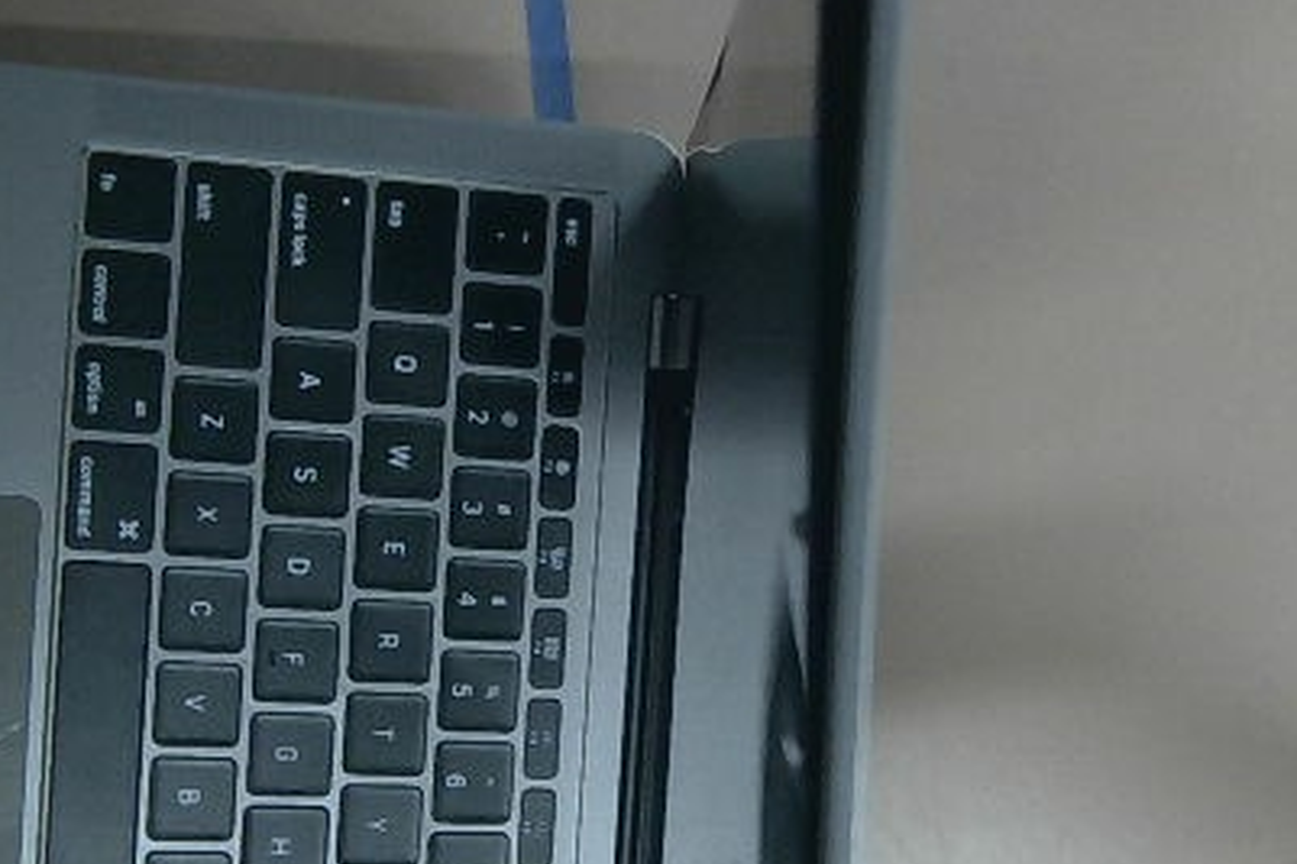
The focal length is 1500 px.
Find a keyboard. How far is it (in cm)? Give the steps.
Position in the image: (321, 639)
Edge pixels: (53, 712), (573, 742)
Size in pixels = √((573 − 53)² + (742 − 712)²) = 521 px
Physical size ≈ 9.8 cm
Depth = focal length × physical size ÷ size in pixels = 1500 × 9.8 ÷ 521 = 28.2 cm
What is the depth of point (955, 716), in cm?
38.8
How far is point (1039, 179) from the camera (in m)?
0.395
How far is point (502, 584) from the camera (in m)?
0.297
